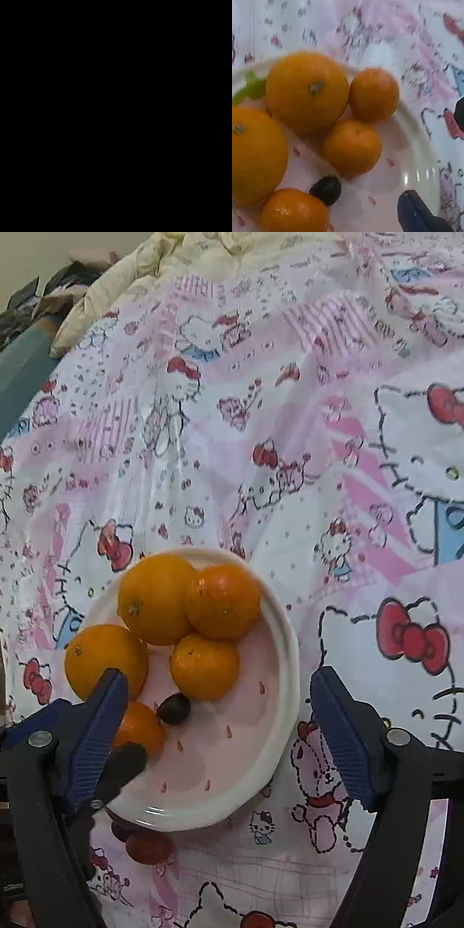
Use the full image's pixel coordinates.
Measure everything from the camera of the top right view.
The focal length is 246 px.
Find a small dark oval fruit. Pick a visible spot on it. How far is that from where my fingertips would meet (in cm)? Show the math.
Where the fingertips would meet: at (313, 190), depth ≈ 13.1 cm
Small dark oval fruit: at (325, 190), depth ≈ 16.6 cm
Forward = object depth − fingertip depth = 16.6 − 13.1 = 3.5 cm
Right of the fingertips ≈ 0.8 cm
Down from the fingertips ≈ 0.9 cm
Total distance = √(forward² + right² + down²) = √(3.5² + 0.8² + 0.9²) = 3.7 cm
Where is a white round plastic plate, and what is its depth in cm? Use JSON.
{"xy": [415, 126], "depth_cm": 19.7}
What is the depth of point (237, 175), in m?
0.132
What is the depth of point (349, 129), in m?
0.176
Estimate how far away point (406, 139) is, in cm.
19.8
